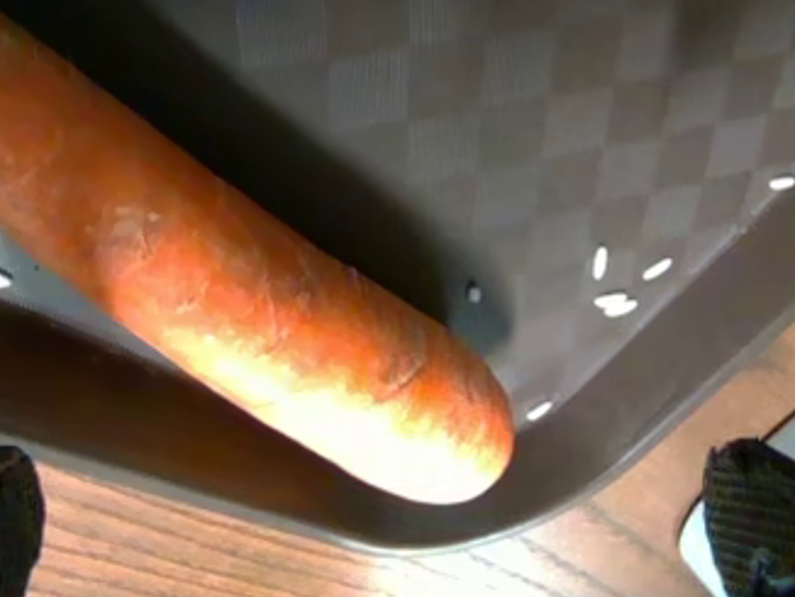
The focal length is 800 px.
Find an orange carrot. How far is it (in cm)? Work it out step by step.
Position in the image: (101, 205)
Opposite edges: (39, 261), (140, 117)
Apparent size = sqrt((140 - 39)^2 + (261 - 117)^2) = 176 px
Physical size ≈ 2.1 cm
Depth = focal length * physical size / apparent size = 800 * 2.1 / 176 = 9.5 cm
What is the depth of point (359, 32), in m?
0.115
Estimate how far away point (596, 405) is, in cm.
17.7
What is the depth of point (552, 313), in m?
0.163
